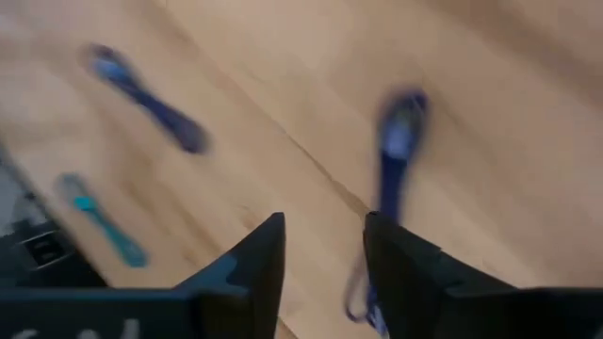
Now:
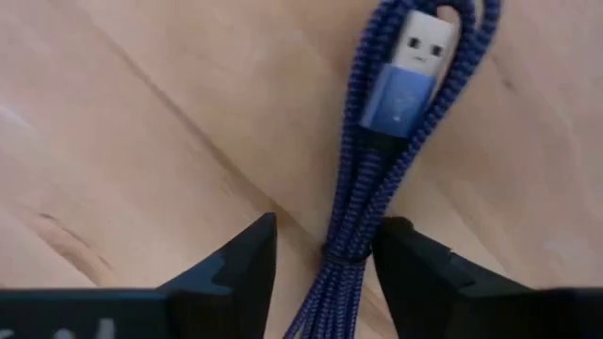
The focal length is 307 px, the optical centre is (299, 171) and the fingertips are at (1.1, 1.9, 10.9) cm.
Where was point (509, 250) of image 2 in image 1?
[491, 226]
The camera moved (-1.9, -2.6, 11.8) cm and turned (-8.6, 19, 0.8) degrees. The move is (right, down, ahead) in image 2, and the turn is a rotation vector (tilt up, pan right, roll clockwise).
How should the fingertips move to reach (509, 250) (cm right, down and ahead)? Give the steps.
Match in image 1: (491, 226)
Lens distortion: small
Corrected for the turn = (491, 226) rotated by (8.6, -19, -0.8) degrees = (369, 173)
Parallax in x = 369 - 509 = -140 px
Pixels from centre = 369 - 299 = 70 px
Depth = (focal length * move right - pixels from centre * move ahead) / parallax = (307 * (-1.9) - 70 * 11.8) / (-140) = (-583.3 - 826) / (-140) = -1409.3 / (-140) = 10.1 cm
Right of the camera = (x - centre x) * depth / focal length = (509 - 299) * 10.1 / 307 = 6.9 cm
Down from the camera = (y - centre y) * depth / focal length = (250 - 171) * 10.1 / 307 = 2.6 cm
From the fingertips = (right, down, depth) - fingertips = (6.9, 2.6, 10.1) - (1.1, 1.9, 10.9) = (5.8, 0.7, -0.8) cm
Between the fingers? no
